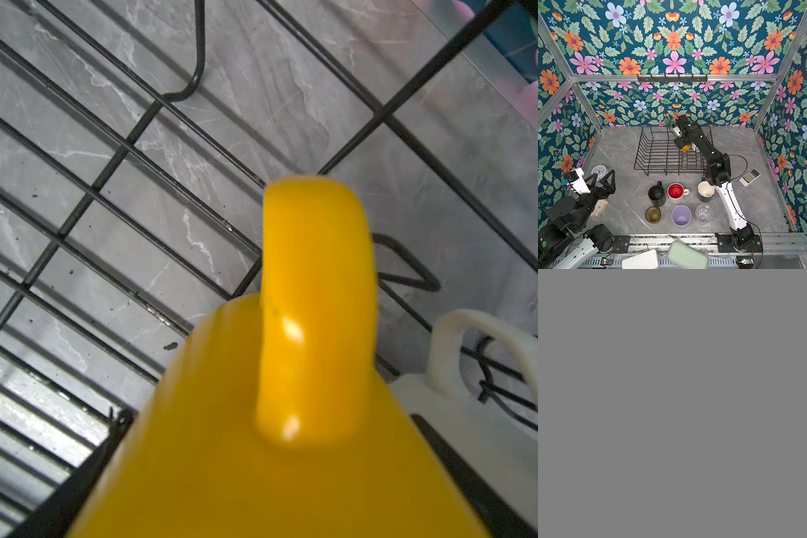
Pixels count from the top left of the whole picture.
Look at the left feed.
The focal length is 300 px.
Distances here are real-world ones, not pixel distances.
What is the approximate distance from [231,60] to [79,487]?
174 millimetres

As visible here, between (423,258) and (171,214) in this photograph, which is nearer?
(171,214)

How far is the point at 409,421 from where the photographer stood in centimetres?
7.7

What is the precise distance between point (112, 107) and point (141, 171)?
0.03 metres

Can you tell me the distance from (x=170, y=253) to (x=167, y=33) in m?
0.10

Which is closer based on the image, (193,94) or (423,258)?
(193,94)

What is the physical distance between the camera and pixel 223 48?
155mm

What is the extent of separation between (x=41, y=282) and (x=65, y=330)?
2.5cm

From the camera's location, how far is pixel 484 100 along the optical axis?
0.596ft

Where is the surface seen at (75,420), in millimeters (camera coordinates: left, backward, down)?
(99, -156, 72)

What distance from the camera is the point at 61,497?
69 millimetres

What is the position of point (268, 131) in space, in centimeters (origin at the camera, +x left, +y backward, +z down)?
(0.0, -16.2, -7.0)

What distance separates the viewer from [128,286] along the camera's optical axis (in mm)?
156

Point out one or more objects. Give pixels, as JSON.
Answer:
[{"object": "white mug", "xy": [508, 442]}, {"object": "yellow mug", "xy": [313, 303]}]

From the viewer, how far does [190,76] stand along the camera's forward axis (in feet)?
0.50

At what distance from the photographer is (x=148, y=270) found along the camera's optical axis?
0.514 feet

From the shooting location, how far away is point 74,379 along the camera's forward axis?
155 millimetres
